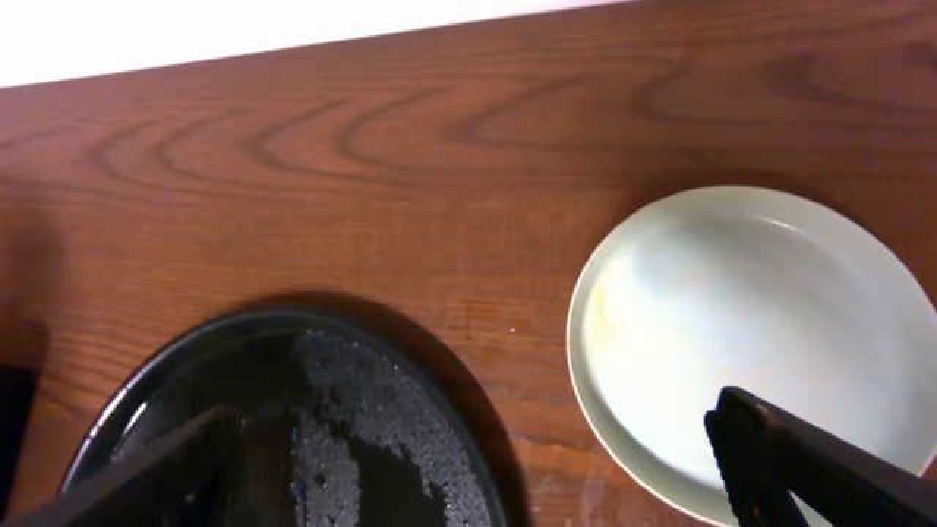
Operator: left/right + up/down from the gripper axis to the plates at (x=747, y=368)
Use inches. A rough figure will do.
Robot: right by 6in; down by 4in
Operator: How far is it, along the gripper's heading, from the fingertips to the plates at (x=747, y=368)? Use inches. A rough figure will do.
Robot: about 6in
